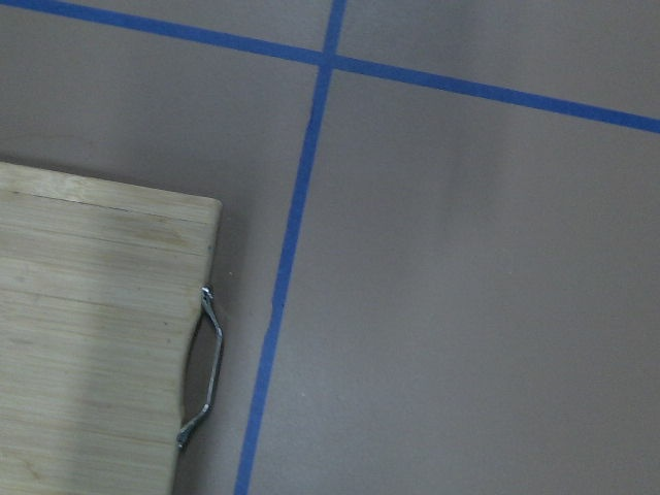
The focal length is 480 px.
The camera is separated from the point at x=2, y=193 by 33.1 centimeters.
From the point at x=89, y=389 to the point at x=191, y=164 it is 17.6 centimeters.
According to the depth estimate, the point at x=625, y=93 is 36.4 centimeters from the camera.
